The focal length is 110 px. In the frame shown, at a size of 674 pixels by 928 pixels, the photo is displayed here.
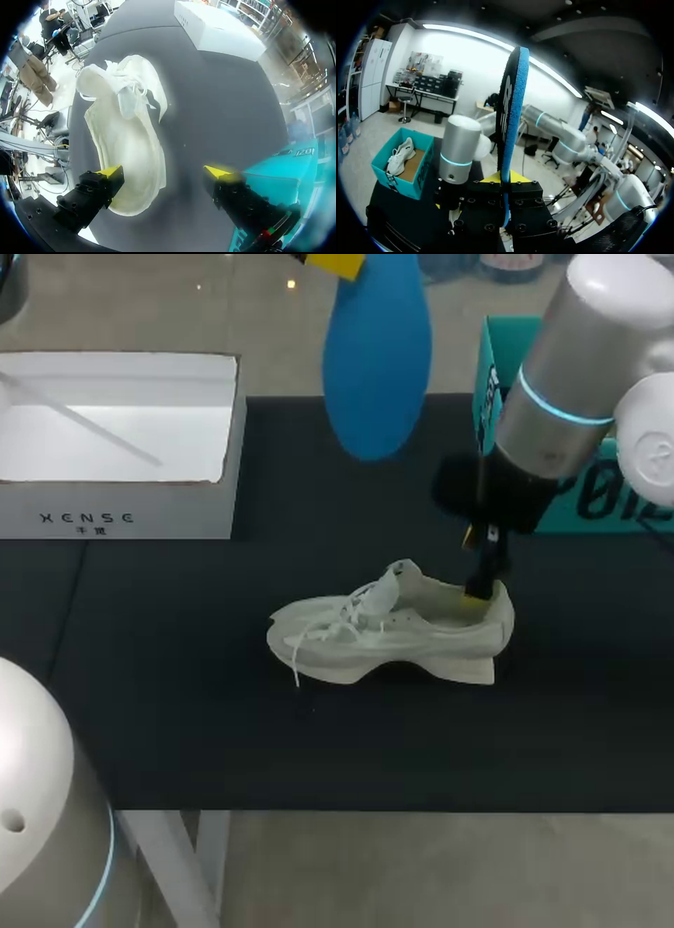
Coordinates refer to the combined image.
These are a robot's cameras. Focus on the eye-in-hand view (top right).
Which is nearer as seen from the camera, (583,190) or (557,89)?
(583,190)

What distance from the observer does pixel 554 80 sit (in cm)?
353.2

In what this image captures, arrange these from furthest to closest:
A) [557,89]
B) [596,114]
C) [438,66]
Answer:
[596,114] > [557,89] > [438,66]

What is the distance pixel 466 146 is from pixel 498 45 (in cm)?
329.6

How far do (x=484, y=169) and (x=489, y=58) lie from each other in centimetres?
276.9

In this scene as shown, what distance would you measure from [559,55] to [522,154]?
133.04 inches

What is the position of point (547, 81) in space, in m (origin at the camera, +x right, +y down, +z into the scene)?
(1.429, -1.639, 3.470)

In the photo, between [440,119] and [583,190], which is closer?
[583,190]

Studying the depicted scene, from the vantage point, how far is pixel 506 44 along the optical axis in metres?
2.16

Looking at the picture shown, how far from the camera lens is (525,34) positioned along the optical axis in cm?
212.9

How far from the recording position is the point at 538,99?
363.1cm

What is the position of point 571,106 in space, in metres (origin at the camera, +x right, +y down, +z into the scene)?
(2.874, -0.999, 4.251)

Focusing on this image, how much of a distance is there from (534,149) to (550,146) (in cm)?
64.8

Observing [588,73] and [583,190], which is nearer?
[583,190]

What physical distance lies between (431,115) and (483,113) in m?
1.60

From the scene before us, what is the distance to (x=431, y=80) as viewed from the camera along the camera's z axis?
2016mm

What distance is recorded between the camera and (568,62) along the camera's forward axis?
2.93 meters

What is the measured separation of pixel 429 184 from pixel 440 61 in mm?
2994

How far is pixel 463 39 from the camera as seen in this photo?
212.9 centimetres

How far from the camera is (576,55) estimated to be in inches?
89.09

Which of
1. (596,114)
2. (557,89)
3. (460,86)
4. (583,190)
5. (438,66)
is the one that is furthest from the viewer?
(596,114)

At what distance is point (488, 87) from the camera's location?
2944mm

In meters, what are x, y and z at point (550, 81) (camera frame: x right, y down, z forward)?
(1.592, -1.675, 3.508)
